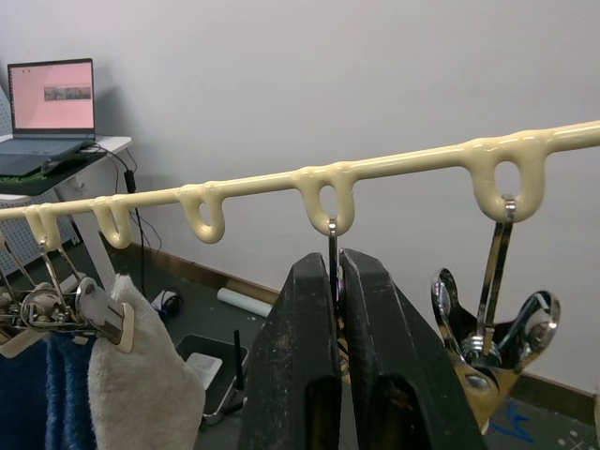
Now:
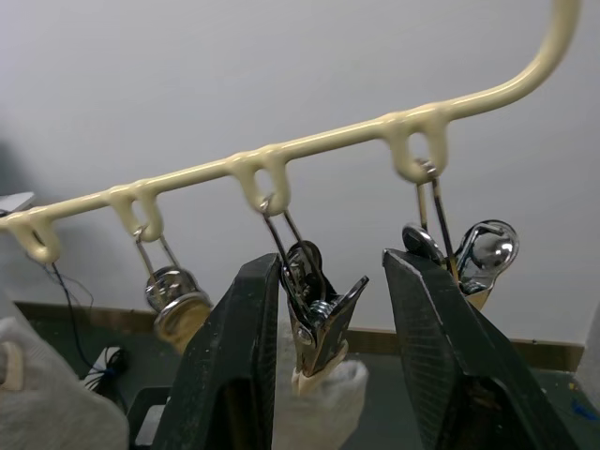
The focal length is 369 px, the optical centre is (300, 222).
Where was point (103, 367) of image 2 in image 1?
[159, 307]
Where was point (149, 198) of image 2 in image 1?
moved
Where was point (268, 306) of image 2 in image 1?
on the gripper
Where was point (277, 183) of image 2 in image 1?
moved
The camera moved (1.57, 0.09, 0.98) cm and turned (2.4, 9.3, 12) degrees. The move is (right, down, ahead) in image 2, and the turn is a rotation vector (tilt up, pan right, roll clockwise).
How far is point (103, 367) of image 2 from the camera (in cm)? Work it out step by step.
Match in image 1: (159, 307)
Lens distortion: small
With the camera's turn undone = (159, 307) rotated by (-2.4, -9.3, -12) degrees = (108, 367)
Parallax in x = 108 - 103 = 5 px, too small to triangulate
Depth by eye ~ 106.5 cm
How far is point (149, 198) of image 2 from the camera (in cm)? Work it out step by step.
Match in image 1: it moved, so can't triangulate
Depth by eye ~ 15.6 cm
